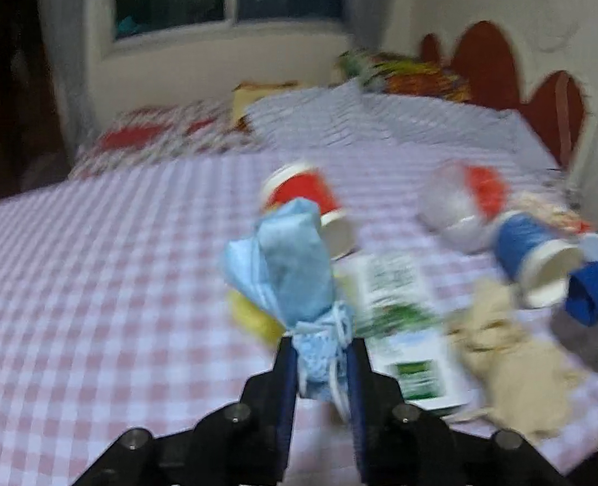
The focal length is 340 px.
Between the light blue face mask at (292, 267) and point (240, 89), how far is it?
Answer:
64.2 inches.
Could you estimate how far the light blue face mask at (292, 267) is from the camera?
Answer:
4.4 inches.
How much distance separates the camera from point (341, 449)?
Answer:
6.5 inches.
Distance from camera to point (461, 19) minus distance to point (62, 423): what is it?
Answer:
48.8 inches.
At what distance from the camera does point (207, 98) appear?
Answer:
79.3 inches.
How far from the camera would you say point (113, 263) is?
Answer:
11.7 inches.
How much distance separates the camera from point (582, 120)?
Answer:
33.0 inches.
